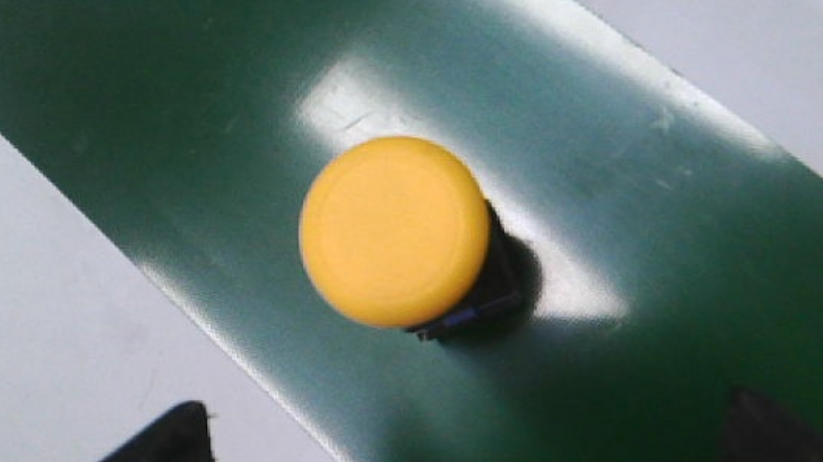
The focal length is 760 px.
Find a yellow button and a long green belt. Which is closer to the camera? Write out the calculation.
Yellow button: at (393, 226), depth ≈ 14.3 cm
Long green belt: at (180, 51), depth ≈ 24.2 cm
Depths: 14.3 < 24.2
Closer: yellow button
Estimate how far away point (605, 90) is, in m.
0.22
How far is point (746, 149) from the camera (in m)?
0.21
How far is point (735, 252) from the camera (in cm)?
20.6
